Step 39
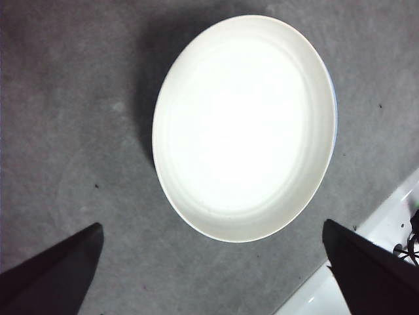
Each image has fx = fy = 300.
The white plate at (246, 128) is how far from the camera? about 297mm
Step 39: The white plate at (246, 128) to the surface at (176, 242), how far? about 133mm
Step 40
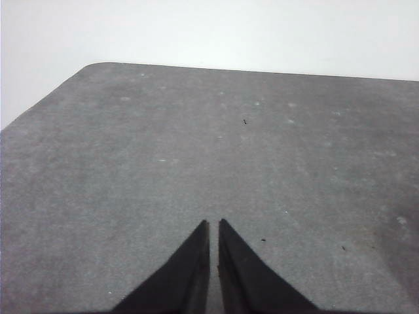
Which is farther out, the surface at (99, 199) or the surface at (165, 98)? the surface at (165, 98)
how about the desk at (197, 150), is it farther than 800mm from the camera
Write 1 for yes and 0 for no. 0
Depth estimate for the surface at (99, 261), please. about 245mm
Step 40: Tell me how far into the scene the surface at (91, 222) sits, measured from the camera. about 282mm
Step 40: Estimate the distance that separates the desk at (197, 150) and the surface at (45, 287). about 231mm
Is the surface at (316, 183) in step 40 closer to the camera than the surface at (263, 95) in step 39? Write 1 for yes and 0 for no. 0
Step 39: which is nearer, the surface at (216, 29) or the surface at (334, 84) the surface at (216, 29)
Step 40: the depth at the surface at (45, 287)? about 223mm
